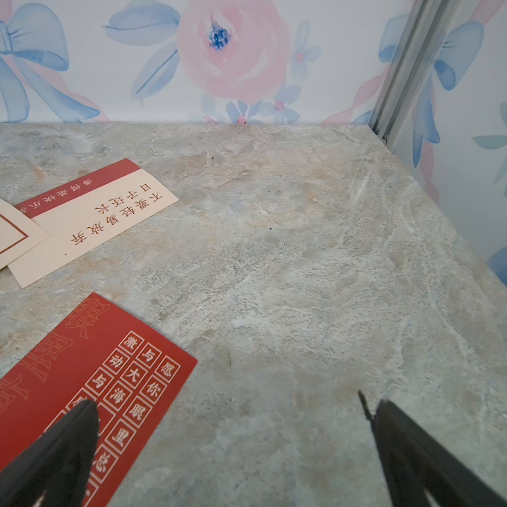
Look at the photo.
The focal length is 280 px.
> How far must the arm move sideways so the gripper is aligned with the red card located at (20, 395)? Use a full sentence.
The TCP must translate sideways to align with the red card located at (20, 395), by 129 millimeters left.
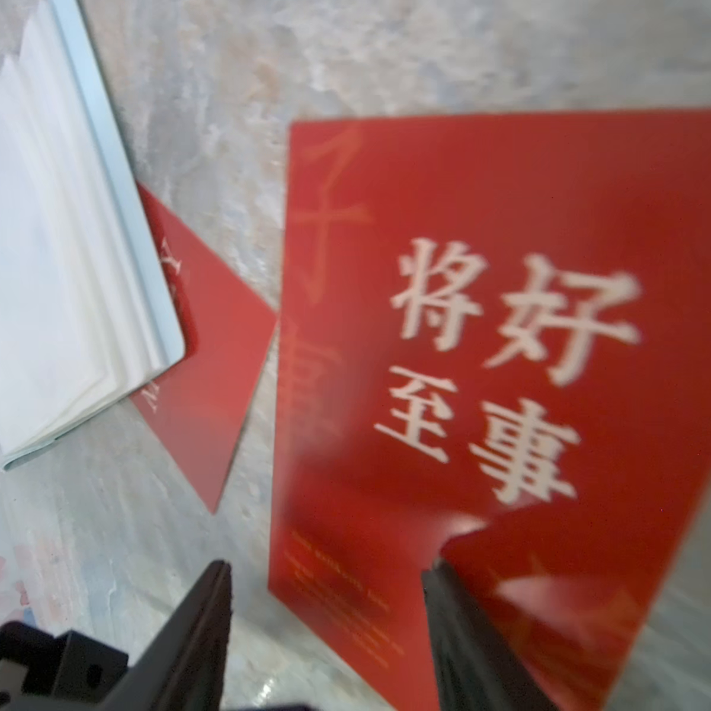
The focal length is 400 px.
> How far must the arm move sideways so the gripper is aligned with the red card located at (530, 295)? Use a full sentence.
The TCP must translate sideways to align with the red card located at (530, 295), by 36 millimeters right.
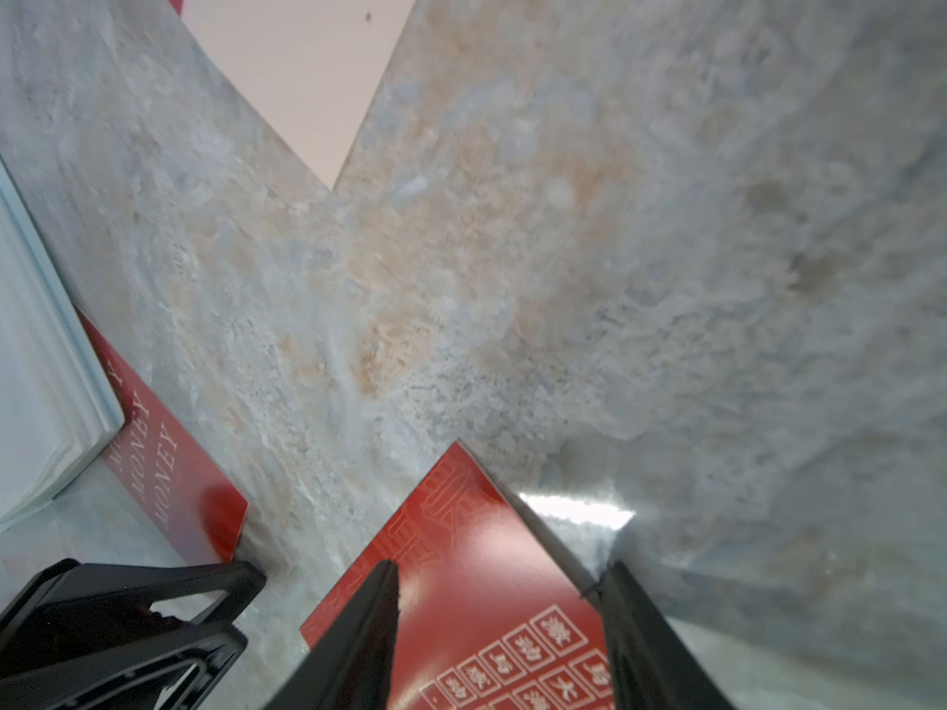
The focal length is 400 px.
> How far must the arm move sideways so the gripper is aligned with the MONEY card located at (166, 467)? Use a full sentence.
The TCP must translate sideways to align with the MONEY card located at (166, 467), by 168 millimeters left.
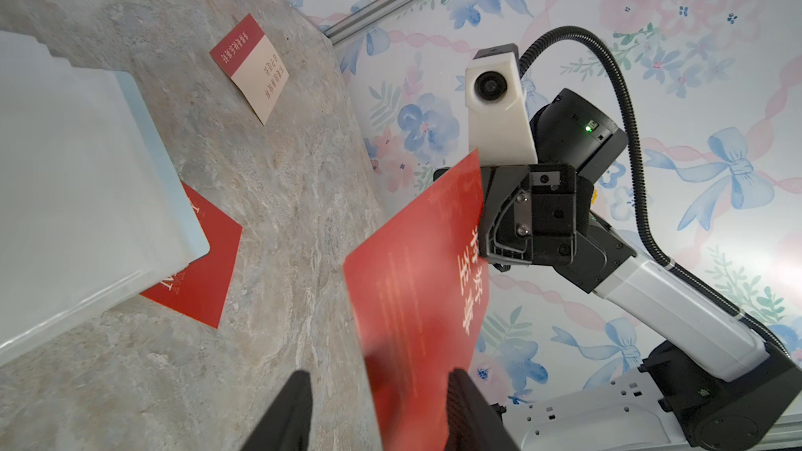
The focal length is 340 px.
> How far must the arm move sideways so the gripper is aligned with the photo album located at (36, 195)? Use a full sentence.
The TCP must translate sideways to align with the photo album located at (36, 195), by 190 millimeters left.
